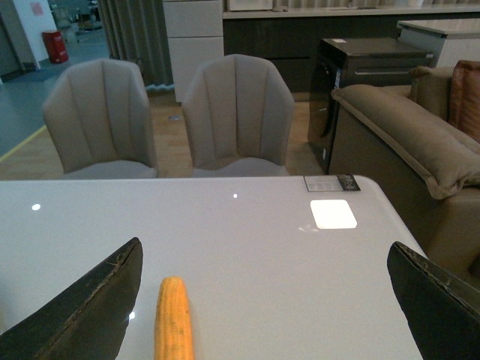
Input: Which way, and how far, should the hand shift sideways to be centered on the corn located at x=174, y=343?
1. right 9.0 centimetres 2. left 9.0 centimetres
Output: 2
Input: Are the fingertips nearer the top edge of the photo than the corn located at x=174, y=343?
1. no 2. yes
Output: 2
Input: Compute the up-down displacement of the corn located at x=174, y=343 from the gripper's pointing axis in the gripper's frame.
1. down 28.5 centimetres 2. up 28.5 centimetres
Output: 1
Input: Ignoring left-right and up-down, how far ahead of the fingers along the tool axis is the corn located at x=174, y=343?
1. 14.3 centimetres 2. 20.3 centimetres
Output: 1
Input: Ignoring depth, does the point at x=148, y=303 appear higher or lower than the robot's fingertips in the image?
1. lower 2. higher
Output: 1
